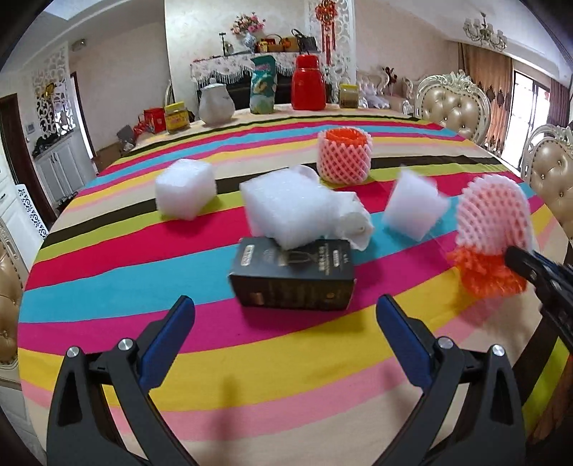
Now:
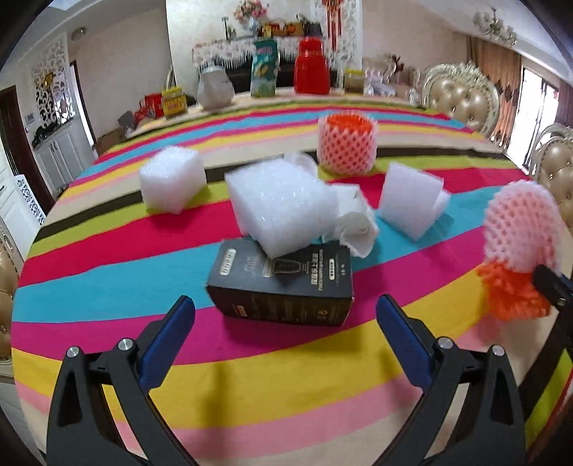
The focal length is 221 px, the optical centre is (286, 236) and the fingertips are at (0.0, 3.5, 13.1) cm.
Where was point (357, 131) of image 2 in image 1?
[352, 143]
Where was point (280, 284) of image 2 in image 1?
[294, 271]
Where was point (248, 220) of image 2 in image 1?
[263, 220]
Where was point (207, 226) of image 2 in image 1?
[220, 231]
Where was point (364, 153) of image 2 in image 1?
[360, 164]
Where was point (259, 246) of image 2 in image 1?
[274, 241]
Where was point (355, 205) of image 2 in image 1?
[354, 207]
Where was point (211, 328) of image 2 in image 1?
[229, 318]
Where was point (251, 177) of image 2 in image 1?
[264, 184]
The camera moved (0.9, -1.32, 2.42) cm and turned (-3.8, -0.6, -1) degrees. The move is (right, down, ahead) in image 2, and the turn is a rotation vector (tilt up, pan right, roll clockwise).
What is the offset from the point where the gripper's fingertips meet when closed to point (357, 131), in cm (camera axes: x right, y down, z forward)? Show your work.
Match in image 1: (352, 143)
Lens distortion: too large to triangulate
Depth ≈ 22.8 cm
Right of the camera ≈ 8.3 cm
Down from the camera ≈ -12.3 cm
From the fingertips = (right, down, depth) − fingertips = (8.3, -12.3, 22.8) − (0.0, 3.5, 13.1) = (8.3, -15.8, 9.7) cm
Between the fingers? no
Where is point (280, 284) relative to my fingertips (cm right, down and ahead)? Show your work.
Match in image 1: (294, 271)
Lens distortion: small
Corrected for the turn = (294, 271) rotated by (3.8, 0.6, 1) degrees = (296, 256)
Disparity in y = 256 − 284 = -28 px
Pixels from centre = 256 − 236 = 20 px
Depth = (focal length × move down − pixels from centre × move ahead) ÷ disparity = (221 × (-1.32) − 20 × 2.42) ÷ (-28) = (-291.72 − 48.4) ÷ (-28) = -340.12 ÷ (-28) = 12.1 cm
Right of the camera = (x − centre x) × depth ÷ focal length = (280 − 286) × 12.1 ÷ 221 = -0.3 cm
Down from the camera = (y − centre y) × depth ÷ focal length = (284 − 236) × 12.1 ÷ 221 = 2.6 cm
From the fingertips = (right, down, depth) − fingertips = (-0.3, 2.6, 12.1) − (0.0, 3.5, 13.1) = (-0.3, -0.9, -1.0) cm
Between the fingers? maybe
